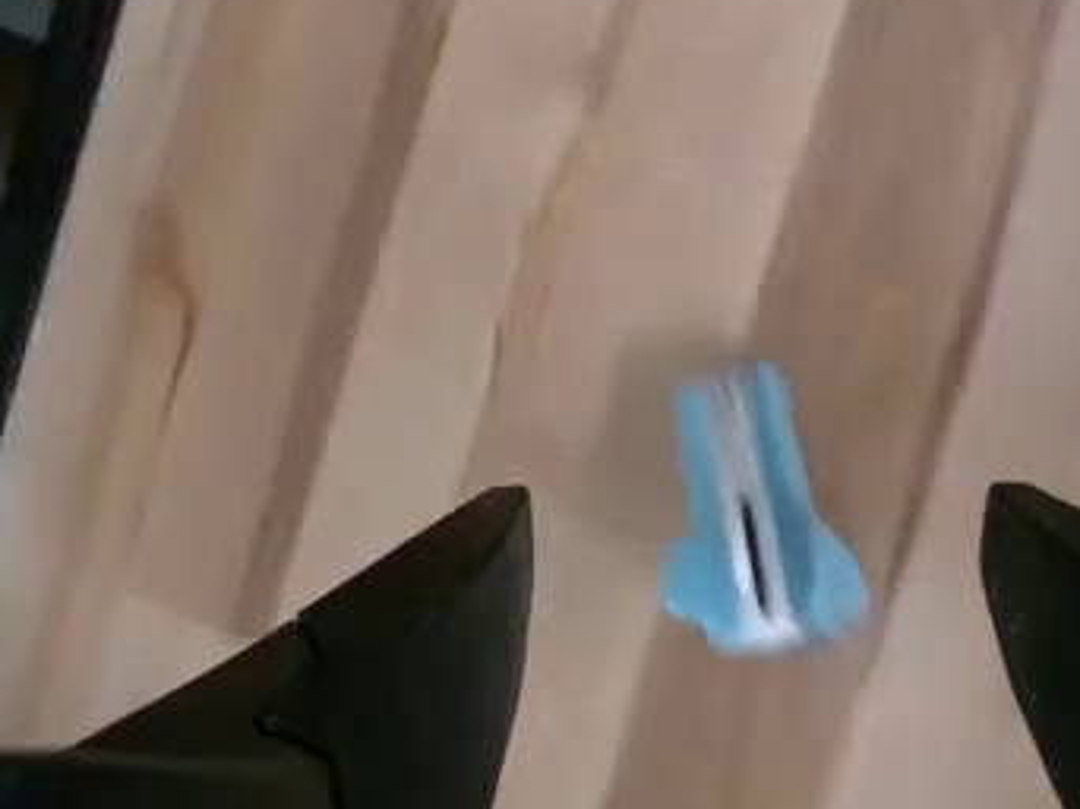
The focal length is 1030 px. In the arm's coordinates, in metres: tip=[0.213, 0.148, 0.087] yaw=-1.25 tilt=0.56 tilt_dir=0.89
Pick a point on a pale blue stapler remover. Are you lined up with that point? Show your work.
Pale blue stapler remover: pixel (753, 523)
Going straight down, the gripper lands at: (895, 487)
Gap right in the image ≈ -0.025 m
Gap up in the image ≈ -0.006 m
Image right, in the arm's axes = (cos(yaw), sin(yaw)) = (cos(-1.25), sin(-1.25)) = (0.315, -0.949)
Image up, in the arm's axes = (-sin(yaw), cos(yaw)) = (0.949, 0.315)
Move = gap right * image right + gap up * image up = -0.025 * (0.315, -0.949) + (-0.006) * (0.949, 0.315) = (-0.014, 0.022) m
New position = tip + move = (0.213, 0.148) + (-0.014, 0.022) = (0.199, 0.170) m
Distance to move = sqrt((-0.014)^2 + 0.022^2) = 0.026 m
Lined up (within 0.02 m)? 0.026 >= 0.02, so no
